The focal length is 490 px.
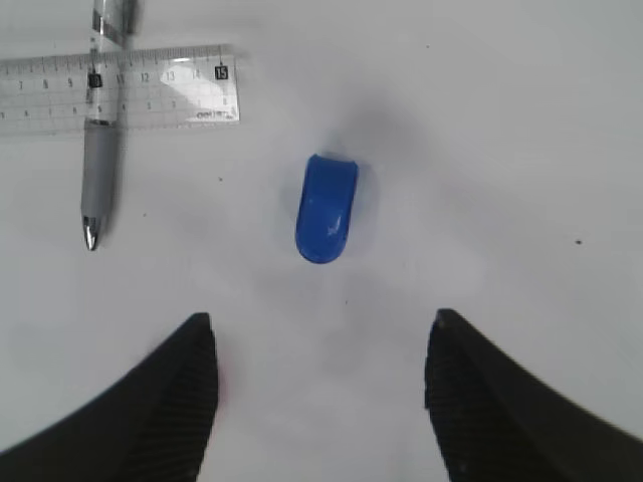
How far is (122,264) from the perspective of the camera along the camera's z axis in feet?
0.73

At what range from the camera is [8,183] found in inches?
8.50

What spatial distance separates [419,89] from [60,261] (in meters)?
0.17

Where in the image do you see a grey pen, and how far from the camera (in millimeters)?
(101, 151), 201 millimeters

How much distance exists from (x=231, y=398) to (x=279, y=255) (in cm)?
7.5

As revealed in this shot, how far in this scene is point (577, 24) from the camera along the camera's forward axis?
0.19m

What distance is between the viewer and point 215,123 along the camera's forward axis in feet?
0.65

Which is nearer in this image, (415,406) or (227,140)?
(227,140)

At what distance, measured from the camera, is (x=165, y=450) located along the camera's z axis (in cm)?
8.4

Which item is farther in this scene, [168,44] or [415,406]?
[415,406]

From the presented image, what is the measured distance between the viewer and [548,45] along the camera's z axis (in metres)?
0.19

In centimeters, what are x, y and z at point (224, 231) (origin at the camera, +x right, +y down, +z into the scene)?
(-4.4, 0.4, 21.7)

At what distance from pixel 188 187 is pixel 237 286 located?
4.9 cm

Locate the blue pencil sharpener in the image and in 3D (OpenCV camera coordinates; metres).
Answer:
[327,210], at (0.001, -0.004, 0.177)

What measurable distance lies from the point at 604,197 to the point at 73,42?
0.739ft

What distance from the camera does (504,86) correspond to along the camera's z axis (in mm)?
197

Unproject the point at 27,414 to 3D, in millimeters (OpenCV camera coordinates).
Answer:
(-144, 94, 242)

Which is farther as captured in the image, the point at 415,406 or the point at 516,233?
the point at 415,406

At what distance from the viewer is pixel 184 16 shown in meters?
0.20
